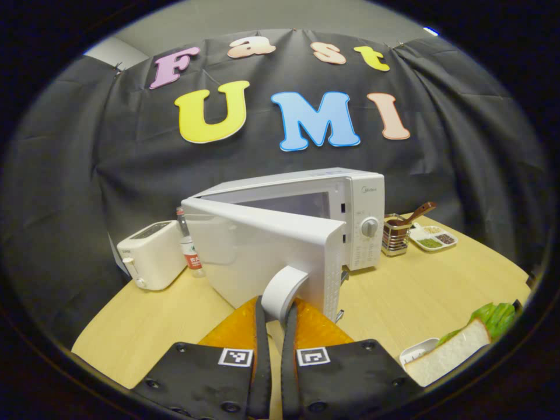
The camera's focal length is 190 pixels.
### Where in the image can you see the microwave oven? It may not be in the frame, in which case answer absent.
(350,204)

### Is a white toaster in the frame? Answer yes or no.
yes

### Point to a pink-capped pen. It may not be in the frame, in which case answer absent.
absent

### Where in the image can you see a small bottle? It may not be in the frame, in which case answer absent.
(189,248)

